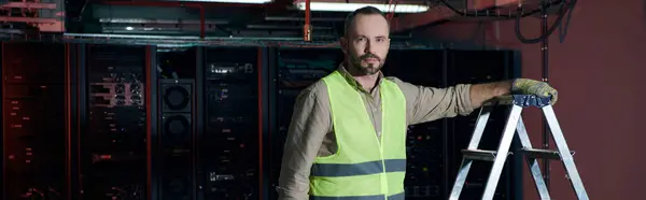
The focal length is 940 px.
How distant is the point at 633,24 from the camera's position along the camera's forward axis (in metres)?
5.69

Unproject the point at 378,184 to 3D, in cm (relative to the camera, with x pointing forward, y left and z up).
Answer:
(300, -18, -27)

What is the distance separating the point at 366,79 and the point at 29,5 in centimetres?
318

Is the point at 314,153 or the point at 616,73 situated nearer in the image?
the point at 314,153

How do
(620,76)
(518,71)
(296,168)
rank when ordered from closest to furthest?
(296,168) < (620,76) < (518,71)

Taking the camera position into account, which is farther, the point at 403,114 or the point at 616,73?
the point at 616,73

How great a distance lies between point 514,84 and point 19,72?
4273 mm

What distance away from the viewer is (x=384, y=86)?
10.1 ft

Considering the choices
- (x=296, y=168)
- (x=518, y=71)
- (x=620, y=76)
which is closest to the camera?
(x=296, y=168)

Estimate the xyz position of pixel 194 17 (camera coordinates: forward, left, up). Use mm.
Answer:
(7754, 1060, 679)

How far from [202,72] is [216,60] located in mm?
132

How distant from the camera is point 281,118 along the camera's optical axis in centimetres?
689

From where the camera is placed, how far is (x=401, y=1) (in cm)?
645

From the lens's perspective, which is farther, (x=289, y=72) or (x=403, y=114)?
(x=289, y=72)

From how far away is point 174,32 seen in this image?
25.0ft

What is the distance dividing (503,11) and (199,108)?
7.39 ft

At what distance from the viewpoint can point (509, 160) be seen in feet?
23.8

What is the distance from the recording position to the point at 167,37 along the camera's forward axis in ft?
24.3

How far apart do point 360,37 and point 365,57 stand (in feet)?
0.22

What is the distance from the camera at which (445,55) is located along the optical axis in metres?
7.12

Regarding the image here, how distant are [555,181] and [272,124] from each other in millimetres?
2038

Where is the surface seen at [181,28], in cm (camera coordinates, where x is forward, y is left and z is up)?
(768, 116, 58)

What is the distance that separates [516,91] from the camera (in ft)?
10.2
